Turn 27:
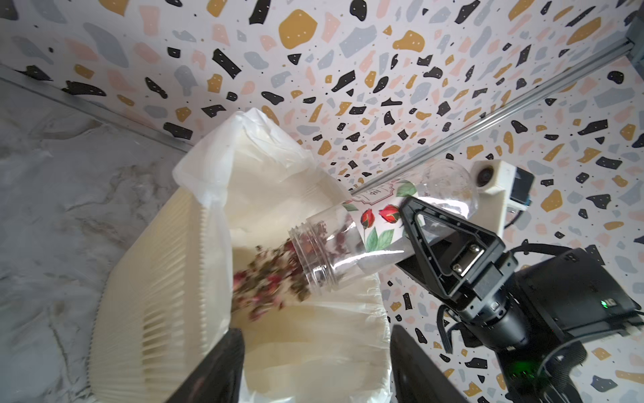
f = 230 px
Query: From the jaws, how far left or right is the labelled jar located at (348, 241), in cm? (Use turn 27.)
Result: right 2.2
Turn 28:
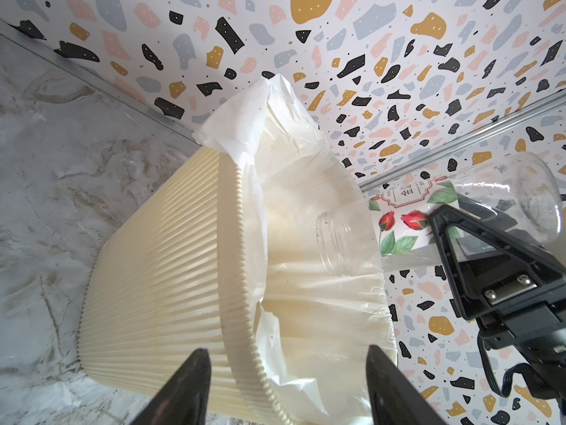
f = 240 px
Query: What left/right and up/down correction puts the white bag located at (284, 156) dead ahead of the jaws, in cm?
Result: left 0.5 / up 3.4
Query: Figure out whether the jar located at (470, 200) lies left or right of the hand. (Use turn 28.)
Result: right
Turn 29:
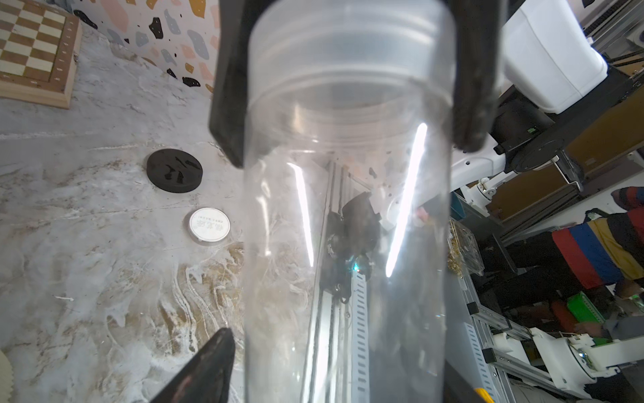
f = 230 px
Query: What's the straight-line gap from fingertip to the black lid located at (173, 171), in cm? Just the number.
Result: 41.9
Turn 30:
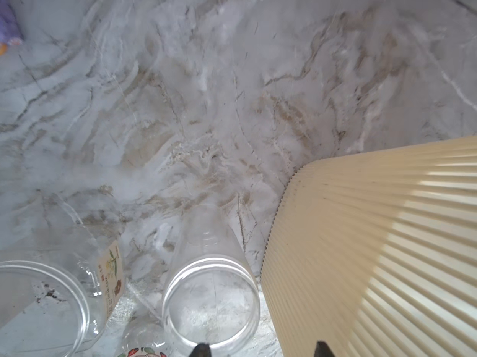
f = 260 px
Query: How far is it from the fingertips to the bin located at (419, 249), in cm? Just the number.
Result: 7.8
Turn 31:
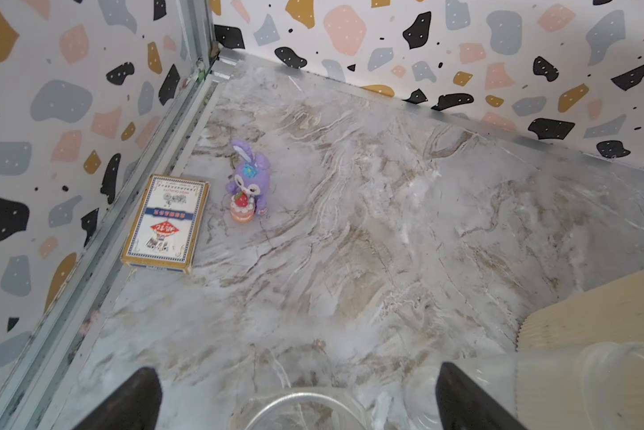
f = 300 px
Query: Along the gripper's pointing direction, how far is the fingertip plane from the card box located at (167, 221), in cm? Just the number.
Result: 19.0
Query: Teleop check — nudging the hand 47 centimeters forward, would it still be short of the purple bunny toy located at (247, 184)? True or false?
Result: False.
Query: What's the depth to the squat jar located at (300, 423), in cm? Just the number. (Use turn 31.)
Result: 24.5
